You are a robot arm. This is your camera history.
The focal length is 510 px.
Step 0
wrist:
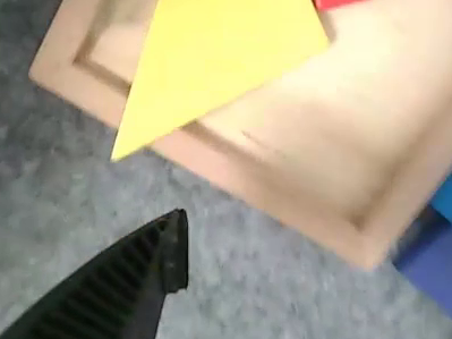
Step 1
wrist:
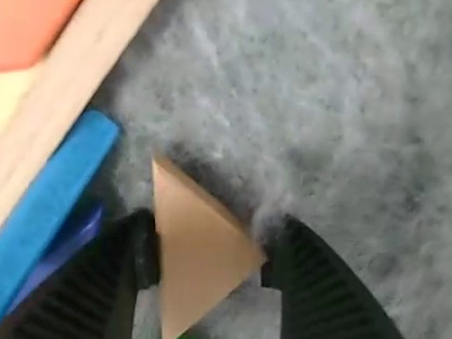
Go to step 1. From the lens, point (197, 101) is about 10.8 centimetres away.
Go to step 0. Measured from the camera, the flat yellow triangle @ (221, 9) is 14.5 centimetres away.
